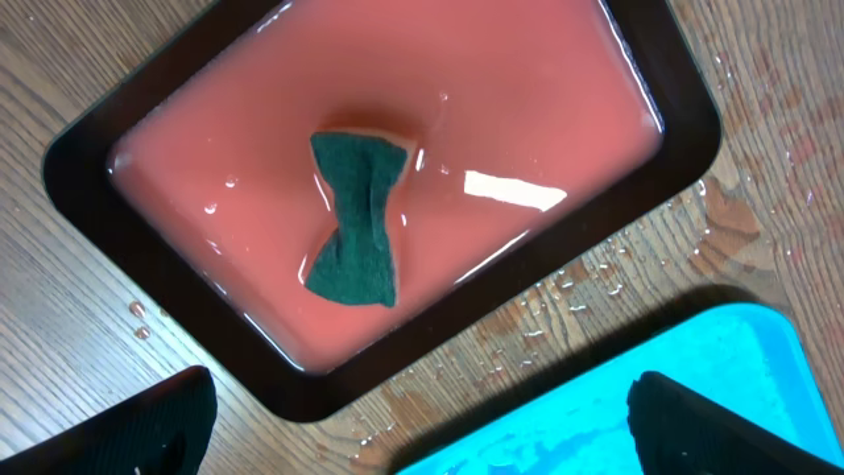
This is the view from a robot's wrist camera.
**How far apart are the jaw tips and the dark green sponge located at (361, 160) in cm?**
approximately 13.2 cm

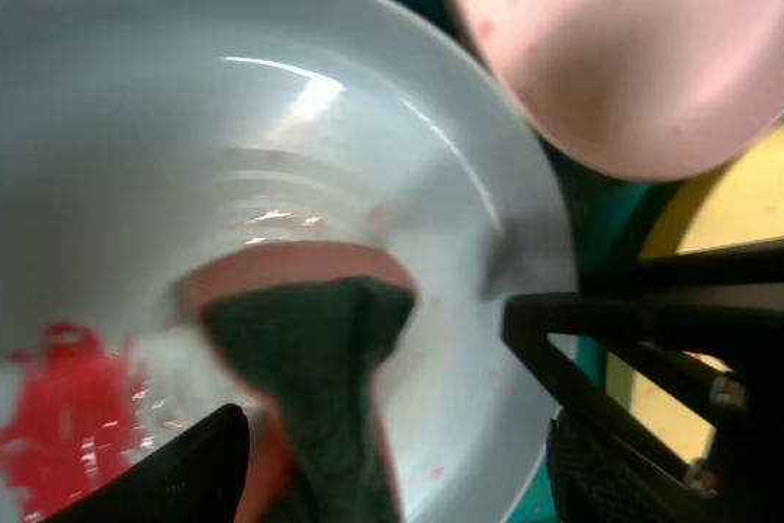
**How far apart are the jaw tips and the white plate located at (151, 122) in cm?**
approximately 8.4 cm

